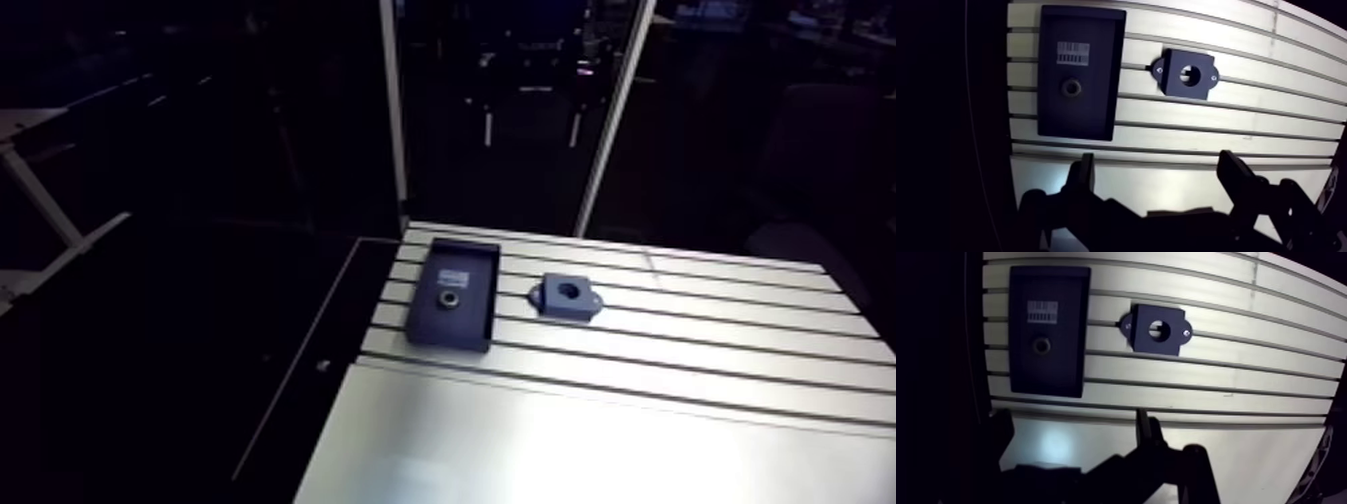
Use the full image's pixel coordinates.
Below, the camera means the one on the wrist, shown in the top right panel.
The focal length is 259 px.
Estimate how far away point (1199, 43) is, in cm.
40.0
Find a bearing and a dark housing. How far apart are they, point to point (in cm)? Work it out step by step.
Bearing: at (1072, 87), depth: about 40.8 cm
Dark housing: at (1172, 75), depth: about 39.0 cm
Difference in the image plane: about 16.0 cm
Depth difference = 40.8 - 39.0 = 1.8 cm
Total distance = sqrt(difference in the image plane^2 + depth difference^2) = sqrt(16.0^2 + 1.8^2) = 16.1 cm
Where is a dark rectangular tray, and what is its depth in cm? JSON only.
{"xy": [1078, 117], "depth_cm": 43.1}
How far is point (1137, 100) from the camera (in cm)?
43.1
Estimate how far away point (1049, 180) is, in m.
0.475
